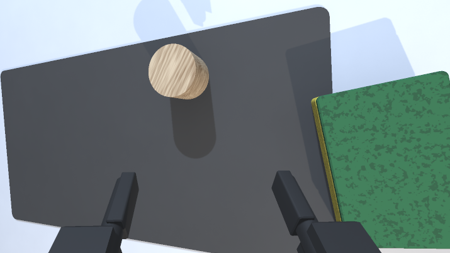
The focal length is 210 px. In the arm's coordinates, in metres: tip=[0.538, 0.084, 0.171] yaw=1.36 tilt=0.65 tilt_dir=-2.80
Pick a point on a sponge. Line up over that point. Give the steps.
Sponge: pixel (395, 160)
Where the gripper would land, going straight down: (235, 150)
Offset right in the picture ~ 0.106 m
Offset up in the picture ~ 0.004 m
Picture right, in the arm's axes = (cos(yaw), sin(yaw)) = (cos(1.36), sin(1.36)) = (0.209, 0.978)
Picture up, in the arm's axes = (-sin(yaw), cos(yaw)) = (-0.978, 0.209)
Move = offset right * picture right + offset up * picture up = 0.106 * (0.209, 0.978) + 0.004 * (-0.978, 0.209) = (0.018, 0.105) m
New position = tip + move = (0.538, 0.084) + (0.018, 0.105) = (0.556, 0.189) m
Distance to move = sqrt(0.018**2 + 0.105**2) = 0.107 m
Lined up before the move (within 0.02 m)? 0.107 >= 0.02, so no
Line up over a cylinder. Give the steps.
Cylinder: pixel (177, 72)
Where the gripper would land, going straight down: (235, 150)
Offset right in the picture ~ -0.041 m
Offset up in the picture ~ 0.068 m
Picture right, in the arm's axes = (cos(yaw), sin(yaw)) = (cos(1.36), sin(1.36)) = (0.209, 0.978)
Picture up, in the arm's axes = (-sin(yaw), cos(yaw)) = (-0.978, 0.209)
Move = offset right * picture right + offset up * picture up = -0.041 * (0.209, 0.978) + 0.068 * (-0.978, 0.209) = (-0.075, -0.026) m
New position = tip + move = (0.538, 0.084) + (-0.075, -0.026) = (0.463, 0.058) m
Distance to move = sqrt((-0.075)**2 + (-0.026)**2) = 0.079 m
Lined up before the move (within 0.02 m)? 0.079 >= 0.02, so no
